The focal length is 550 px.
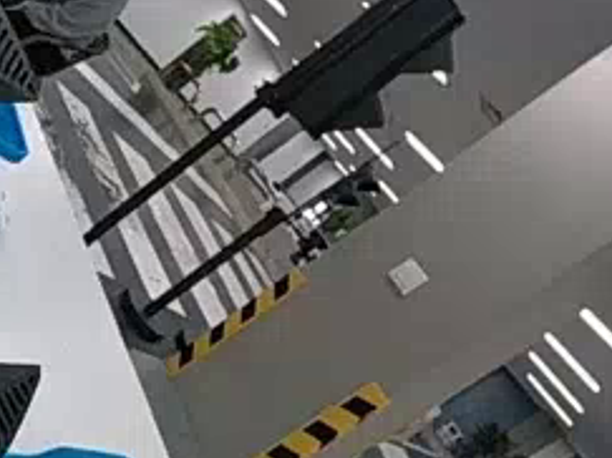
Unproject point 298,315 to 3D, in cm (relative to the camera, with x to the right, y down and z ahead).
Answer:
(-4.3, 39.1, 248.2)

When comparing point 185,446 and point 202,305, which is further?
point 202,305

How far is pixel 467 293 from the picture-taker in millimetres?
2279

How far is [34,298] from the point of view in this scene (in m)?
0.478

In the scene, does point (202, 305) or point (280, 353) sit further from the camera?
point (202, 305)

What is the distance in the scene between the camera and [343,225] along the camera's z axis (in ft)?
29.530

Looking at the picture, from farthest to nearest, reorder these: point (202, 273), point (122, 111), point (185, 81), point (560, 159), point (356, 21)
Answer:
point (185, 81), point (122, 111), point (202, 273), point (560, 159), point (356, 21)

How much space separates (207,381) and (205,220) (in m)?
3.647

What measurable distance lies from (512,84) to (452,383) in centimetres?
241.5

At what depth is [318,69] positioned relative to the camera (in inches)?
81.95

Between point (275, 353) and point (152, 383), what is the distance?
1.841 ft

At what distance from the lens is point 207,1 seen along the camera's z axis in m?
7.295

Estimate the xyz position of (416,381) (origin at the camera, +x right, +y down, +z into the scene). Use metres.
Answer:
(0.430, 0.607, 2.254)

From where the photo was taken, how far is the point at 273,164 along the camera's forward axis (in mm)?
8333

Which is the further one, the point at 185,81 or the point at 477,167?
the point at 185,81

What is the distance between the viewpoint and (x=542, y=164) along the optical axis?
2.400 metres

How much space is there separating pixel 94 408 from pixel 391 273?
203.3cm

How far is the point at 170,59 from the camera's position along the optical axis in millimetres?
7431

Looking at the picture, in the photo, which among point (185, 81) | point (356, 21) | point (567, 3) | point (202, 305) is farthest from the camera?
point (185, 81)

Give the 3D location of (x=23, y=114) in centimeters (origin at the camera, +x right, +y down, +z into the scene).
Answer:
(-41.9, -17.1, 76.1)

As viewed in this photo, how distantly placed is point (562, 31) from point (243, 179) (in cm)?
560.0

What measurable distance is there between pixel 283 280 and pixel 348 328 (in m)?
0.394

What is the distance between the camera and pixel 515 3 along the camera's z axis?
11.201 ft
